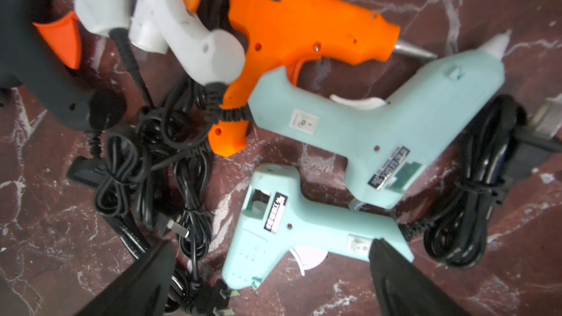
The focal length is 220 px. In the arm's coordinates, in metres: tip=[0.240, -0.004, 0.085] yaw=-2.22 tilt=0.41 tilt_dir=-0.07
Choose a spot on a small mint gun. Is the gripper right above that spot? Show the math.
Small mint gun: pixel (300, 231)
Spot straight below the gripper: (289, 196)
Gap right in the image ≈ 0.008 m
Gap up in the image ≈ -0.024 m
Image right, in the arm's axes = (cos(yaw), sin(yaw)) = (cos(-2.22), sin(-2.22)) = (-0.605, -0.797)
Image up, in the arm's axes = (-sin(yaw), cos(yaw)) = (0.797, -0.605)
Move = gap right × image right + gap up × image up = 0.008 × (-0.605, -0.797) + (-0.024) × (0.797, -0.605) = (-0.024, 0.008) m
Goal = tip + move = (0.240, -0.004) + (-0.024, 0.008) = (0.216, 0.004) m
Length of the move = √((-0.024)² + 0.008²) = 0.025 m
Lined up (within 0.02 m)? 0.025 ≥ 0.02, so no
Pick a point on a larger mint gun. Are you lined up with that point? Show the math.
Larger mint gun: pixel (383, 125)
Spot straight below the gripper: (289, 196)
Gap right in the image ≈ 0.055 m
Gap up in the image ≈ 0.049 m
Image right, in the arm's axes = (cos(yaw), sin(yaw)) = (cos(-2.22), sin(-2.22)) = (-0.605, -0.797)
Image up, in the arm's axes = (-sin(yaw), cos(yaw)) = (0.797, -0.605)
Move = gap right × image right + gap up × image up = 0.055 × (-0.605, -0.797) + 0.049 × (0.797, -0.605) = (0.006, -0.073) m
Goal = tip + move = (0.240, -0.004) + (0.006, -0.073) = (0.246, -0.077) m
Length of the move = √(0.006² + (-0.073)²) = 0.073 m
Lined up (within 0.02 m)? 0.073 ≥ 0.02, so no
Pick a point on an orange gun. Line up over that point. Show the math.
Orange gun: pixel (300, 25)
Spot straight below the gripper: (289, 196)
Gap right in the image ≈ 0.006 m
Gap up in the image ≈ 0.103 m
Image right, in the arm's axes = (cos(yaw), sin(yaw)) = (cos(-2.22), sin(-2.22)) = (-0.605, -0.797)
Image up, in the arm's axes = (-sin(yaw), cos(yaw)) = (0.797, -0.605)
Move = gap right × image right + gap up × image up = 0.006 × (-0.605, -0.797) + 0.103 × (0.797, -0.605) = (0.078, -0.067) m
Goal = tip + move = (0.240, -0.004) + (0.078, -0.067) = (0.318, -0.071) m
Length of the move = √(0.078² + (-0.067)²) = 0.103 m
Lined up to begin with (within 0.02 m)? 0.103 ≥ 0.02, so no
